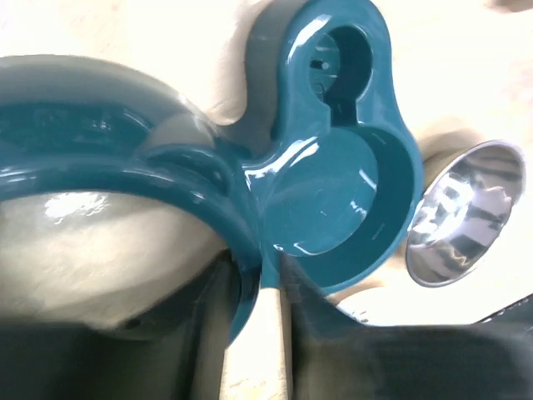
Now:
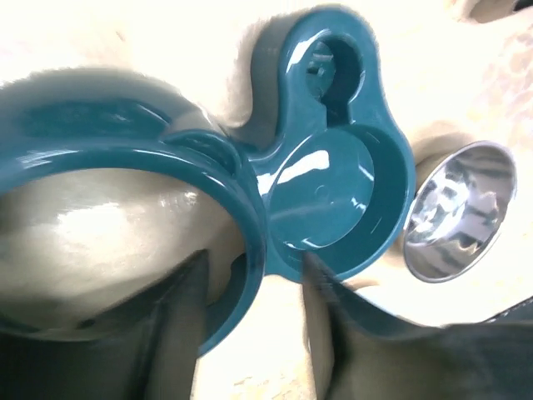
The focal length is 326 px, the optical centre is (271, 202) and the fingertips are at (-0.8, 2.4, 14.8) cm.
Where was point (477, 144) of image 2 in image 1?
[489, 144]
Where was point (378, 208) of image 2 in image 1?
[380, 213]
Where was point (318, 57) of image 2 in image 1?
[323, 50]
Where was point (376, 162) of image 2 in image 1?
[380, 163]
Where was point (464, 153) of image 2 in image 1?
[474, 153]
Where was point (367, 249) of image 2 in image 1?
[368, 256]
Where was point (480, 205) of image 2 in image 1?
[487, 207]
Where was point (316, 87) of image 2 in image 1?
[319, 82]
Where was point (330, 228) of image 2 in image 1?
[327, 233]
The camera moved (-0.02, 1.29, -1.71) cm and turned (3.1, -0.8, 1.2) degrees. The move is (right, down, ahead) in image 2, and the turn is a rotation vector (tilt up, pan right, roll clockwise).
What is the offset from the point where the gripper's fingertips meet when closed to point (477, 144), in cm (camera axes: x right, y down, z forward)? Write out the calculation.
Match in image 1: (489, 144)
Lens distortion: small
With the camera's turn undone = (489, 144) rotated by (-3.1, 0.8, -1.2) degrees = (493, 157)
Disparity in x = 493 - 477 = 16 px
Pixels from centre = 493 - 271 = 222 px
Depth = (focal length * move right - pixels from centre * move ahead) / disparity = (326 * (-0.02) - 222 * (-1.71)) / 16 = (-6.52 - (-379.62)) / 16 = 373.1 / 16 = 23.3 cm
Right of the camera ~ 14.9 cm
Down from the camera ~ -4.2 cm
From the fingertips = (right, down, depth) - fingertips = (14.9, -4.2, 23.3) - (-0.8, 2.4, 14.8) = (15.7, -6.6, 8.5) cm
Between the fingers? no
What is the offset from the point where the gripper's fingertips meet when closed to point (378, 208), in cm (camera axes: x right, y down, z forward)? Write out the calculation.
Match in image 1: (380, 213)
Lens distortion: small
With the camera's turn undone = (380, 213) rotated by (-3.1, 0.8, -1.2) degrees = (386, 228)
Disparity in y = 228 - 208 = 20 px
Pixels from centre = 228 - 202 = 26 px
Depth = (focal length * move down - pixels from centre * move ahead) / disparity = (326 * 1.29 - 26 * (-1.71)) / 20 = (420.54 - (-44.46)) / 20 = 465 / 20 = 23.2 cm
Right of the camera = (x - centre x) * depth / focal length = (378 - 271) * 23.2 / 326 = 7.6 cm
Down from the camera = (y - centre y) * depth / focal length = (208 - 202) * 23.2 / 326 = 0.4 cm
From the fingertips = (right, down, depth) - fingertips = (7.6, 0.4, 23.2) - (-0.8, 2.4, 14.8) = (8.4, -2.0, 8.4) cm
Between the fingers? no
